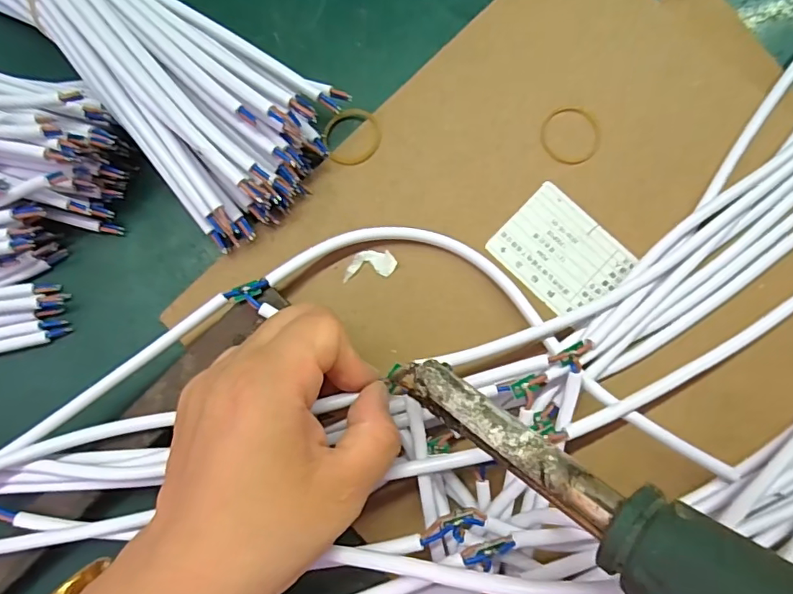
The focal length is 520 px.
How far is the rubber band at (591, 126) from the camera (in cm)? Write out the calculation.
Opposite edges: (539, 136), (599, 136)
Actual span ≈ 3.2 cm
Apparent span = 599 - 539 = 60 px
Distance from the camera = focal length * actual span / apparent span = 520 * 3.2 / 60 = 27.7 cm
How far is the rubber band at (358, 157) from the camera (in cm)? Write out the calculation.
Opposite edges: (322, 136), (381, 136)
Actual span ≈ 3.1 cm
Apparent span = 381 - 322 = 59 px
Distance from the camera = focal length * actual span / apparent span = 520 * 3.1 / 59 = 27.3 cm
